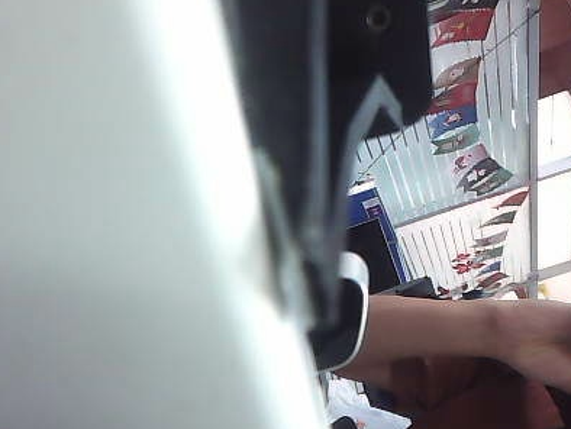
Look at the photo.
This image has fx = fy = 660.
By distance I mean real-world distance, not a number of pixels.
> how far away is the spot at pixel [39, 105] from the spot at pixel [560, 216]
roughly 350.9 centimetres
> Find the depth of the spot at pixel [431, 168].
roughly 266.7 centimetres
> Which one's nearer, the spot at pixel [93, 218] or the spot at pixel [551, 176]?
the spot at pixel [93, 218]
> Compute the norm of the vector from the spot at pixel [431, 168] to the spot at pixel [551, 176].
roughly 68.8 centimetres
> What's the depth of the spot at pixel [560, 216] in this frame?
roughly 327.3 centimetres
